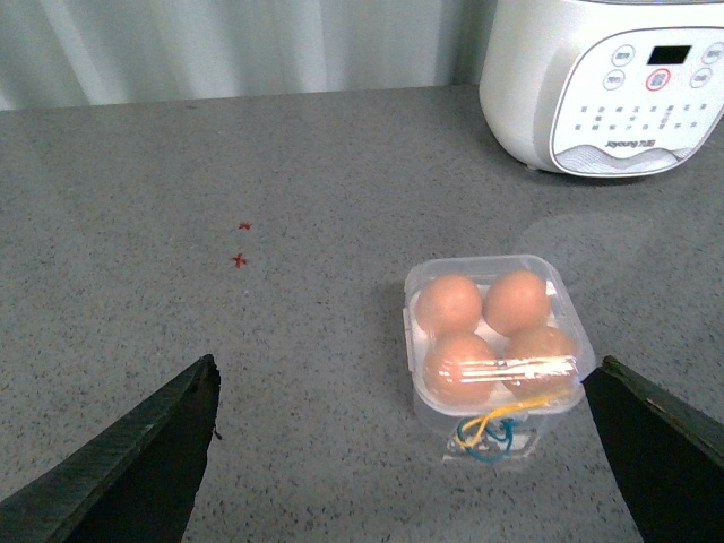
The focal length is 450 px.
Input: how much to move the arm left or right and up or down so it lines up with the box seen at x=528, y=389
Use cm.
Output: It needs 8.3 centimeters right and 10.7 centimeters down.
Input: How much reach is still needed along the approach axis to get level with the box seen at x=528, y=389, in cm?
Output: Around 10.6 centimeters forward.
